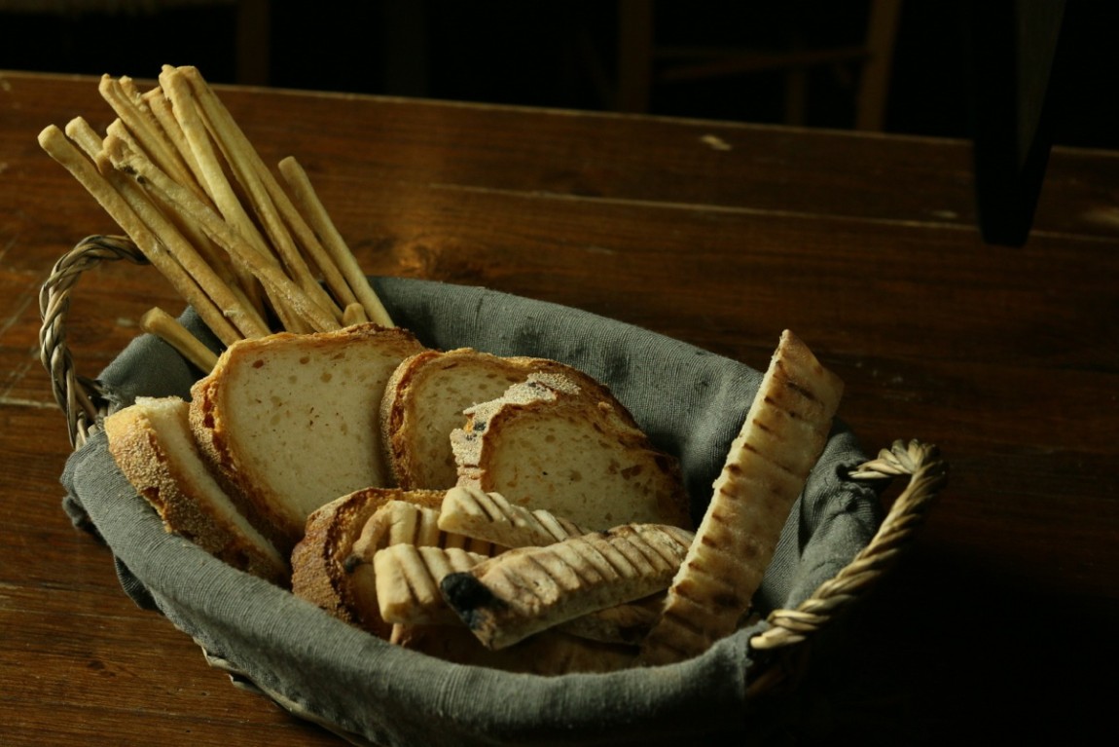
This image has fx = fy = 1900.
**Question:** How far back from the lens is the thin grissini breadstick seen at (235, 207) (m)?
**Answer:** approximately 0.870 m

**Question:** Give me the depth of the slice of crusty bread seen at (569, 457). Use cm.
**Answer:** approximately 81.5 cm

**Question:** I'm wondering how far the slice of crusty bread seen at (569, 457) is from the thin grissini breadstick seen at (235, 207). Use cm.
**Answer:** approximately 19.8 cm

